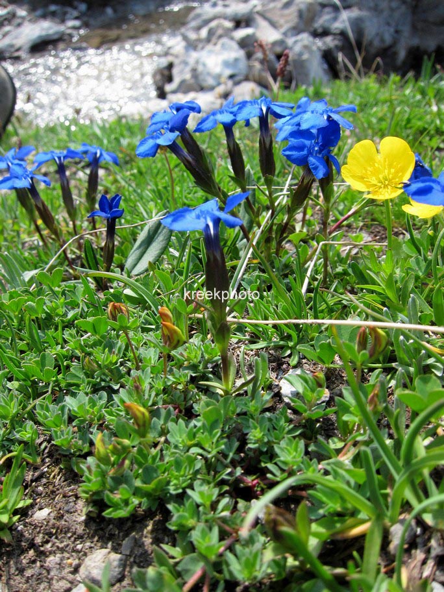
(1) Which one is more distant from the lens: the blue flower cluster near <291, 128> or the pebble near <98, 565>?
[A] the pebble
[B] the blue flower cluster
Solution: [B]
(2) Need depth of the blue gentian flower near <212, 264> from the camera.
[A] 471 millimetres
[B] 980 millimetres
[C] 226 millimetres
Solution: [C]
(3) When you look at this photo, can you tell me which of the two, pixel <335, 306> or pixel <208, 446>, is positioned farther away from the camera that took it?
[A] pixel <208, 446>
[B] pixel <335, 306>
Solution: [B]
(4) More than 100 millimetres between the camera and the yellow flower near <379, 167>?
[A] Yes
[B] No
Solution: [A]
(5) From the blue flower cluster near <291, 128>, how far is pixel <216, 406>?
[A] 67 millimetres
[B] 103 millimetres
Solution: [B]
(6) Depth to pixel <216, 406>, please.
[A] 226 millimetres
[B] 115 millimetres
[C] 161 millimetres
[D] 318 millimetres
Solution: [A]
(7) From the camera, how far is pixel <131, 471>?
[A] 146 millimetres
[B] 228 millimetres
[C] 94 millimetres
Solution: [B]
